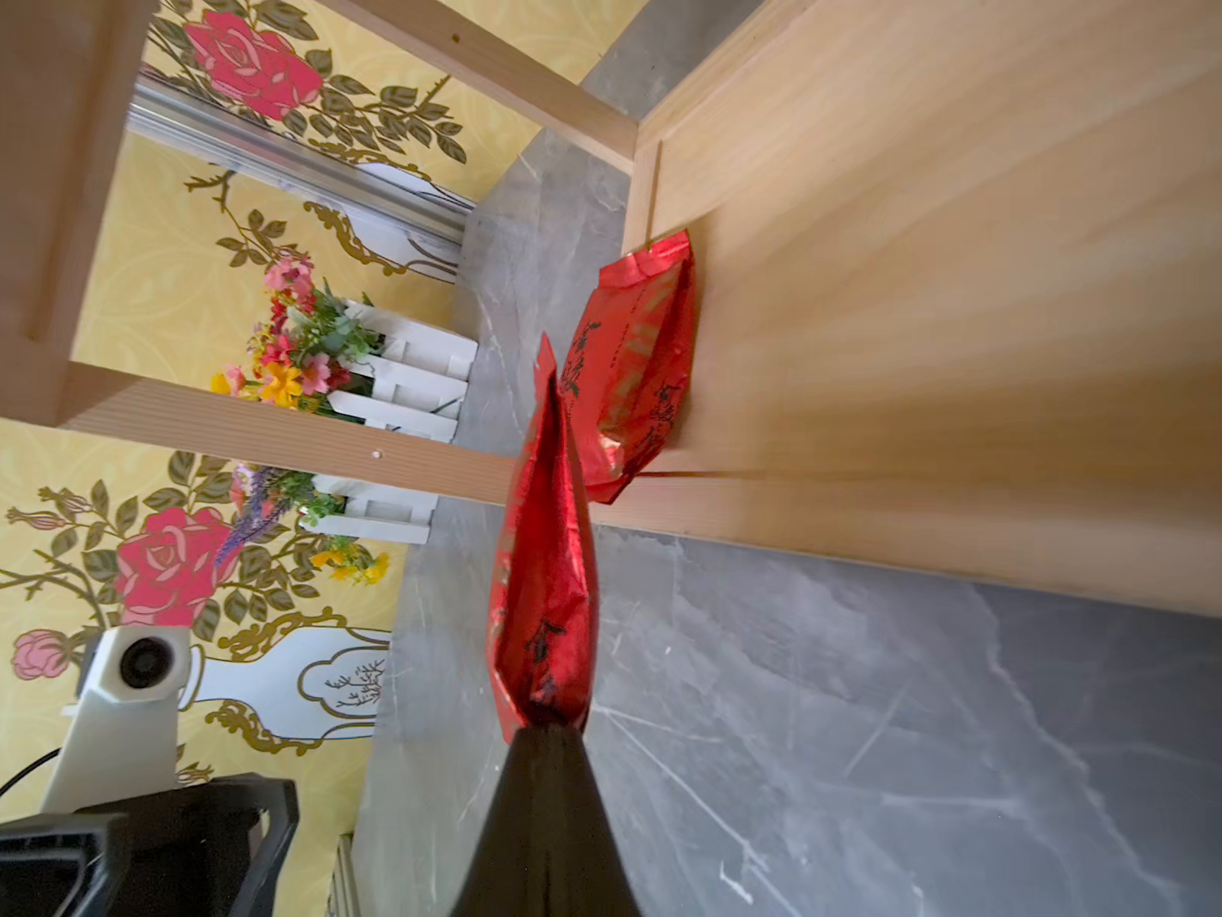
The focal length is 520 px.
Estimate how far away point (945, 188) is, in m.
0.126
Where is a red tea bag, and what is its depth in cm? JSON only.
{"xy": [630, 358], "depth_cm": 18.8}
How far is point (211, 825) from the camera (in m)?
0.234
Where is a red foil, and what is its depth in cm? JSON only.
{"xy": [544, 587], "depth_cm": 9.9}
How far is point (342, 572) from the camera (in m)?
0.508
